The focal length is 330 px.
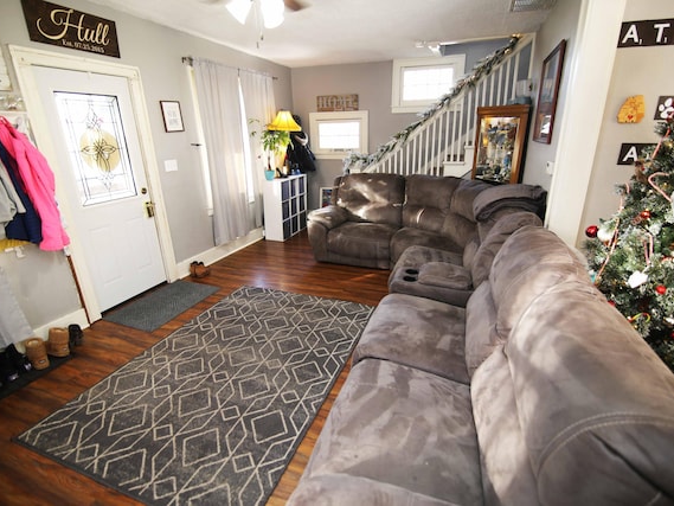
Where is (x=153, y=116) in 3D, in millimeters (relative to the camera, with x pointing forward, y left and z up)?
(3262, 1781, 1322)

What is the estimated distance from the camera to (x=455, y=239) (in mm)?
3337

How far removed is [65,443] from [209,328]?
44.1 inches

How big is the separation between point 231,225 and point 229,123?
126cm

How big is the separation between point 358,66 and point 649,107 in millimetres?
4151

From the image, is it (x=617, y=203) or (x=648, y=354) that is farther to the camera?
(x=617, y=203)

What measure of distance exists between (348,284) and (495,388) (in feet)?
7.92

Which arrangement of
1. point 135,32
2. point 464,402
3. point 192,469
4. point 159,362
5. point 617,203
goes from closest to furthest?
point 464,402 < point 192,469 < point 617,203 < point 159,362 < point 135,32

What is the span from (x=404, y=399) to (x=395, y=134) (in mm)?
4287

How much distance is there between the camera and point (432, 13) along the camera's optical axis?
2972 mm

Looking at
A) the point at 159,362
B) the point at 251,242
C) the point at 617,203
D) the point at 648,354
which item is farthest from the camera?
the point at 251,242

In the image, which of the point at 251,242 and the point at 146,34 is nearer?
the point at 146,34

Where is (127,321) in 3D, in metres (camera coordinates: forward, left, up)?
(2.90, 1.81, -0.59)

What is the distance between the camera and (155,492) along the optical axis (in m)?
1.51

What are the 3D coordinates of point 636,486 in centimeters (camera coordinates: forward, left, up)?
(56, -51, -39)

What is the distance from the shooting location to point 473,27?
3370 millimetres

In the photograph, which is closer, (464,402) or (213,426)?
(464,402)

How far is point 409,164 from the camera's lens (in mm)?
4578

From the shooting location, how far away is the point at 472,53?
4.79m

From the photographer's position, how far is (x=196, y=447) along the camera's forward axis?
172cm

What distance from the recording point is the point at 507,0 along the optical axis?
2.62m

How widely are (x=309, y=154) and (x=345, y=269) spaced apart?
2.38m

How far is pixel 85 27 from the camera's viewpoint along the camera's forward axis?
2.64 metres
